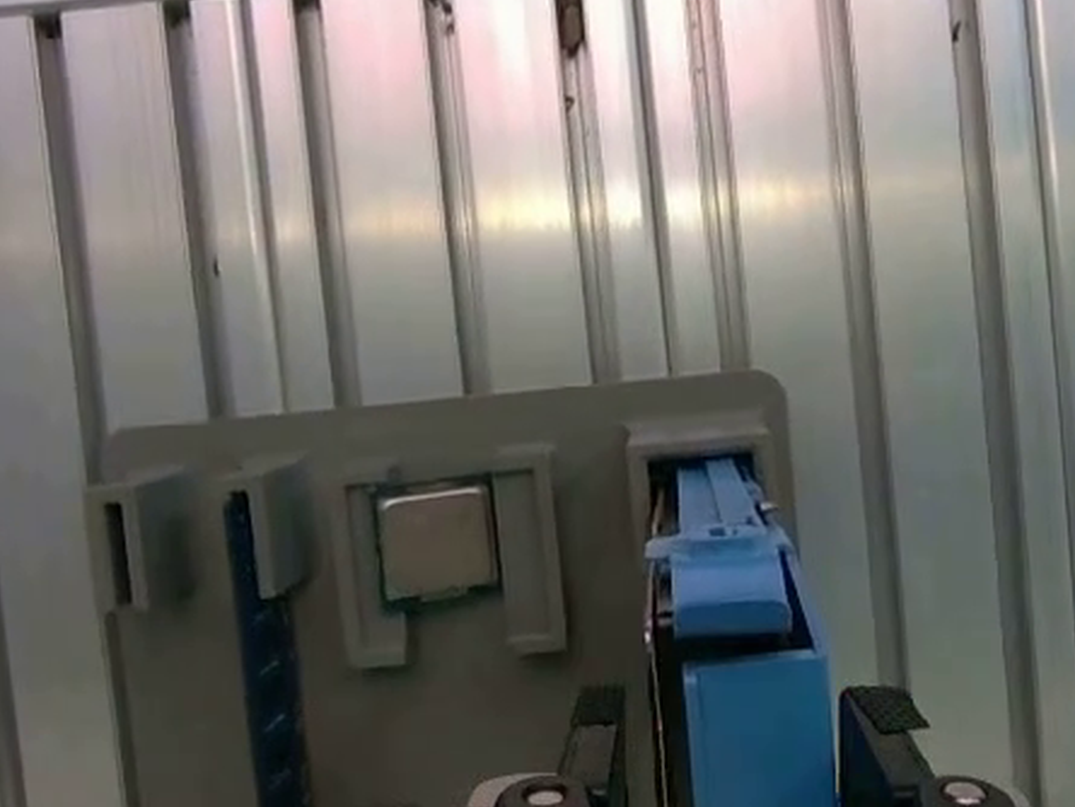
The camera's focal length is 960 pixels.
In the camera image, which way should you not move to go from the square chip @ (x=436, y=542) toward the disk, left or right?
(A) left
(B) right
(A)
Using a depth slice that isolates whichever of the disk and the square chip @ (x=436, y=542) is nearer, would the slice exclude the square chip @ (x=436, y=542)?
(A) yes
(B) no
(A)
Which side edge of the image does the square chip @ (x=436, y=542) manage to be nearer to than the disk, left or right?
(A) left
(B) right
(A)
